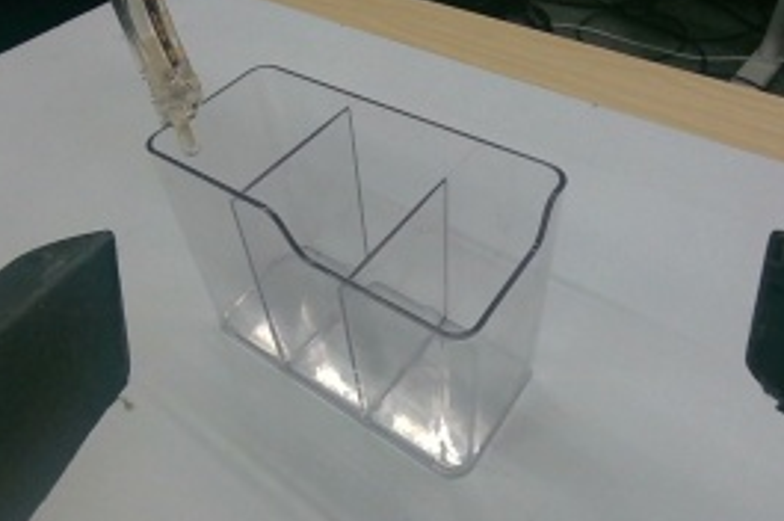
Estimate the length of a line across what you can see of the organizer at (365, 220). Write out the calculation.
True size: about 10.9 cm
Edges: (297, 376), (391, 111)
Size in the image = sqrt((391 - 297)^2 + (376 - 111)^2) = 281 px
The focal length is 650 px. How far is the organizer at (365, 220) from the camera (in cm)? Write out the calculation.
Depth = focal length * true size / size in the image = 650 * 10.9 / 281 = 25.2 cm
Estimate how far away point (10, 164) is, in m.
0.387
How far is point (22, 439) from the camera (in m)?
0.065
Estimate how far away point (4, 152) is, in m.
0.396
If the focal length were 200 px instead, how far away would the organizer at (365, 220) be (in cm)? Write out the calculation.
Depth = focal length * true size / size in the image = 200 * 10.9 / 281 = 7.8 cm
